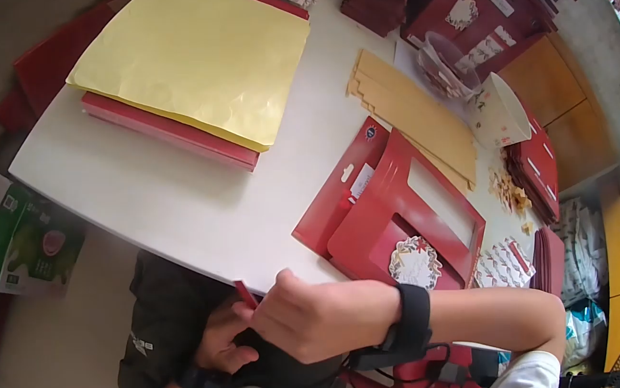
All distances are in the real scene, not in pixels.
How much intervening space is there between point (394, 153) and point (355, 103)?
8.8cm

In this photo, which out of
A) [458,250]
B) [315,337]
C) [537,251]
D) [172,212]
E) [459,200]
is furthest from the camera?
[537,251]

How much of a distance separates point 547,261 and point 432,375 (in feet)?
1.289

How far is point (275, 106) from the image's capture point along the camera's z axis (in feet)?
0.850

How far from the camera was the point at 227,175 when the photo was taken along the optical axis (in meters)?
0.257

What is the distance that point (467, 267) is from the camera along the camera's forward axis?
328 millimetres

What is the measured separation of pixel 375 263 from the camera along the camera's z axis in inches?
10.89

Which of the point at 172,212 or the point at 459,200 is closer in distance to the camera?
the point at 172,212

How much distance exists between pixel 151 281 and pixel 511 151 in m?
0.675

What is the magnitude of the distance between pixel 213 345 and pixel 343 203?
197mm

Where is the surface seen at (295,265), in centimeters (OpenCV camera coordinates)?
(-1.2, 6.5, 26.0)

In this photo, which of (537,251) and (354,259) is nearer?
(354,259)

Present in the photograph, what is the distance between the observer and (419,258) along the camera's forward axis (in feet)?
0.974

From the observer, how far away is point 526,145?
509 mm

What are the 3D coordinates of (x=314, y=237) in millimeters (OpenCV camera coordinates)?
(4, 41, 277)

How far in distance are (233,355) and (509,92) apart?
600 millimetres

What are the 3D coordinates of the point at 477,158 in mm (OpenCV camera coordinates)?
(300, -63, 458)

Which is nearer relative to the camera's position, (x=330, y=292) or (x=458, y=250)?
(x=330, y=292)

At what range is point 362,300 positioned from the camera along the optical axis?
0.190 m

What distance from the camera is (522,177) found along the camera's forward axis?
1.576ft

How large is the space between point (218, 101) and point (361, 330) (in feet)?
0.708

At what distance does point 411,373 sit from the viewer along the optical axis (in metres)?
0.570

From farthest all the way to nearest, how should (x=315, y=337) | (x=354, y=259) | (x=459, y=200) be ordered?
(x=459, y=200), (x=354, y=259), (x=315, y=337)
